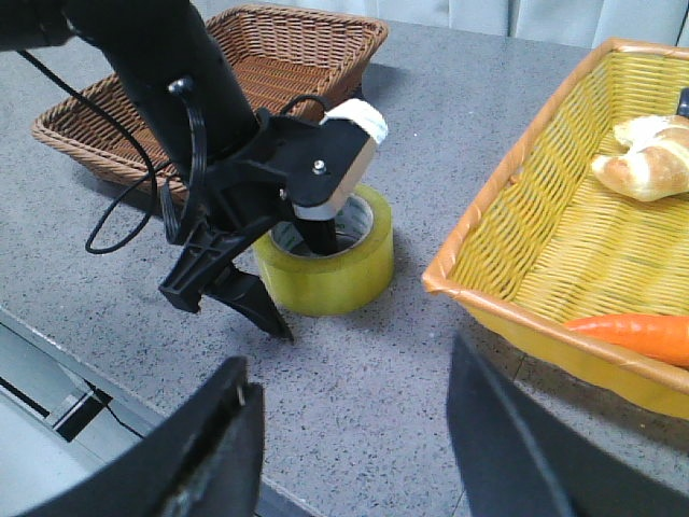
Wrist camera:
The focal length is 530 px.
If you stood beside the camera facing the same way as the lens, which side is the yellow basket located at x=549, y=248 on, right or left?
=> right
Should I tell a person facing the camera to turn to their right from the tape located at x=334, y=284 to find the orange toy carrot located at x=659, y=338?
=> no
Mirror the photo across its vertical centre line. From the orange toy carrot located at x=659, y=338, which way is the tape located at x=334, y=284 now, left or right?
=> right
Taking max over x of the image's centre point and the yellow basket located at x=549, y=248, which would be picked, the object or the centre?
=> the object
